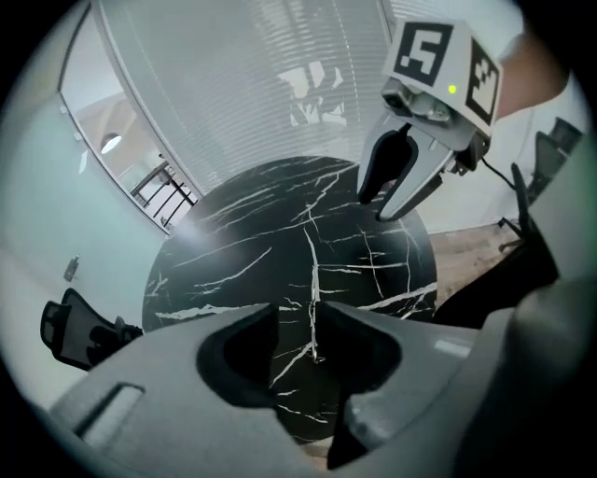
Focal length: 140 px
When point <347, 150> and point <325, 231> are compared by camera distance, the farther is point <347, 150>.
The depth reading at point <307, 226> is 12 in.
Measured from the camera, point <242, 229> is 14 in away.
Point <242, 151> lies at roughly 23 in from the camera.
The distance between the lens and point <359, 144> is 21 in.
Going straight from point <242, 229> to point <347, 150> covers 22 in.
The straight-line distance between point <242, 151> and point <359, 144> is 21 in.
